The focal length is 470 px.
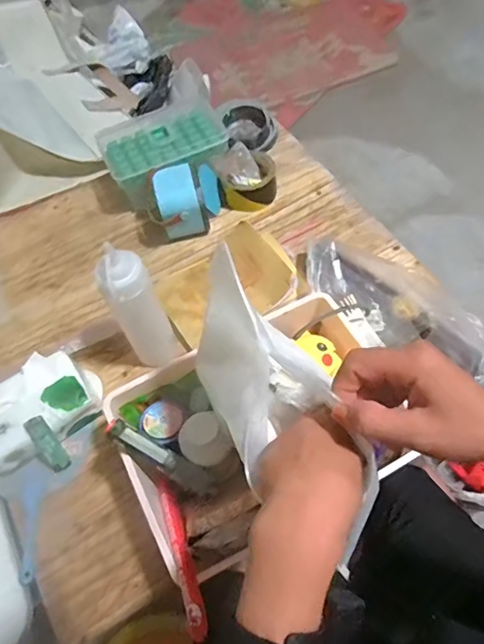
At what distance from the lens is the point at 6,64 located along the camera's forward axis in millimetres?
1073

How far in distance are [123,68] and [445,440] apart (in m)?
1.428

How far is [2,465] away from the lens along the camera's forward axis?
576 millimetres

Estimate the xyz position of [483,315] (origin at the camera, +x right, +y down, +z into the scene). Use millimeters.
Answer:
(704, -17, 1351)

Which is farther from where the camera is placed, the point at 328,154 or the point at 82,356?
the point at 328,154

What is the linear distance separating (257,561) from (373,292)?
1.512ft

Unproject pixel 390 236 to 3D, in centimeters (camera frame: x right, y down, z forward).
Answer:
(23.3, -13.3, 74.5)

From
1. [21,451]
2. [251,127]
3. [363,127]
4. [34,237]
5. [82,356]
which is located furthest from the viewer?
[363,127]

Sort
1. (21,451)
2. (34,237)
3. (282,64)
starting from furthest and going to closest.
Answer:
(282,64), (34,237), (21,451)

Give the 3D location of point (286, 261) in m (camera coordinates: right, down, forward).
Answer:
(0.068, -0.089, 0.721)

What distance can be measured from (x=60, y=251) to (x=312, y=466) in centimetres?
62.6

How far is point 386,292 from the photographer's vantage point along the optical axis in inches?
25.27

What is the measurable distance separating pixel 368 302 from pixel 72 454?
0.439 metres

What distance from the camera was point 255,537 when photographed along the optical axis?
0.262 meters

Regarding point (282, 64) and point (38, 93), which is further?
point (282, 64)

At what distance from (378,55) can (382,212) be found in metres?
0.810

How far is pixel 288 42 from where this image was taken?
6.033 ft

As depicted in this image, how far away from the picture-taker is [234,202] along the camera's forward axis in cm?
85.7

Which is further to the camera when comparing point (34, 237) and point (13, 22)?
point (13, 22)

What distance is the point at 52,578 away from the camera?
53.4 centimetres

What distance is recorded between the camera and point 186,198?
0.717m

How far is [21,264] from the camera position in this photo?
76.7 centimetres

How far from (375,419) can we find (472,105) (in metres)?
1.614
